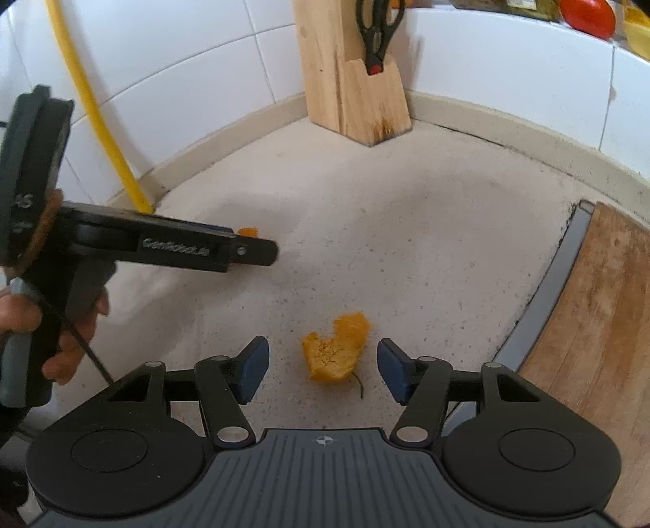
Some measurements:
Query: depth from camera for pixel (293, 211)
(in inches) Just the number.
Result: 11.1
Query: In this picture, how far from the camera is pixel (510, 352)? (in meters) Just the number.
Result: 0.143
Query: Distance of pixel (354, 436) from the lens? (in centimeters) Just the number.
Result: 5.7
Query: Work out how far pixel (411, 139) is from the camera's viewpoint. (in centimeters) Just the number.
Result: 34.7
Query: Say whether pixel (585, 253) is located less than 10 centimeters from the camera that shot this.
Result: no
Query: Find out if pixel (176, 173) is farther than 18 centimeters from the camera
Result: yes
